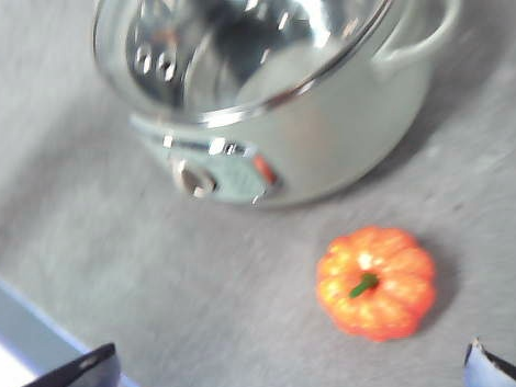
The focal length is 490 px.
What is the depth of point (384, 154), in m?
0.383
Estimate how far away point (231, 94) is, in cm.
47.2
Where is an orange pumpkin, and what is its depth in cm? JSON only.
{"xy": [374, 271], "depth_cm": 33.1}
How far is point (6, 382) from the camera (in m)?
0.467
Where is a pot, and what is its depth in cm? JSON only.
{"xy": [267, 101], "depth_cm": 30.1}
